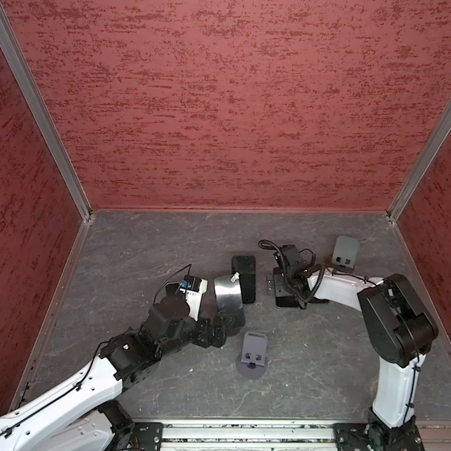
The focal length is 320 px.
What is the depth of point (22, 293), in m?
0.890
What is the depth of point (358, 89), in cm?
89.8
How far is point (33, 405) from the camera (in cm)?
46.1
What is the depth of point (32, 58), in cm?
84.6
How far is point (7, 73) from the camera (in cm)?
83.7
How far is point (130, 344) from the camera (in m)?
0.570
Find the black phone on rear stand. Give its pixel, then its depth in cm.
(246, 266), 94.0 cm
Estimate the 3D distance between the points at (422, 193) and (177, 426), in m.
1.058
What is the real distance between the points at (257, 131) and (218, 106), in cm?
14.2
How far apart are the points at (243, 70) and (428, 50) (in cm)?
47.6
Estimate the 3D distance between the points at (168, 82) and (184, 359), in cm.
75.7
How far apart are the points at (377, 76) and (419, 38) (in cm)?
11.7
